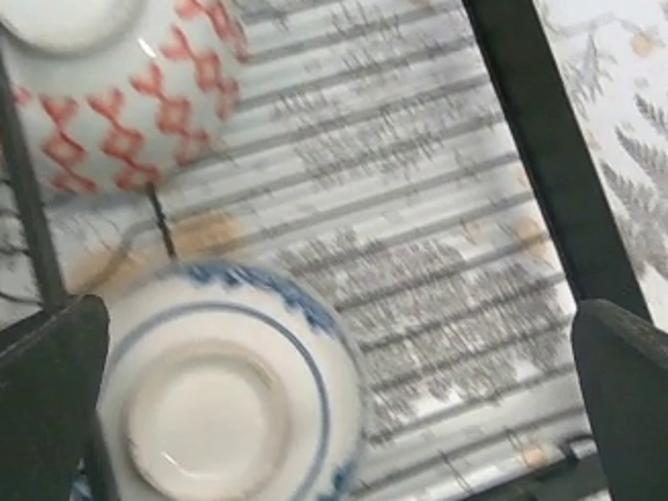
The spot at pixel [589, 25] — depth? Answer: 37 cm
i need the depth for the spot at pixel [313, 436] Answer: 26 cm
From where the camera sits, does the spot at pixel [448, 397] lie nearer than the spot at pixel [141, 29]? (yes/no) Answer: no
Depth estimate for the spot at pixel [485, 115], please. Answer: 36 cm
What's farther from the viewpoint: the spot at pixel [39, 459] or the spot at pixel [499, 330]? Answer: the spot at pixel [499, 330]
distance from the spot at pixel [39, 459] to the spot at pixel [448, 397]? Answer: 24 cm
Can you estimate how far the spot at pixel [499, 330] is from the spot at pixel [141, 29]? Answer: 19 cm
Kindly provide the distance between the spot at pixel [589, 25] and the spot at pixel [485, 115]. Answer: 7 cm
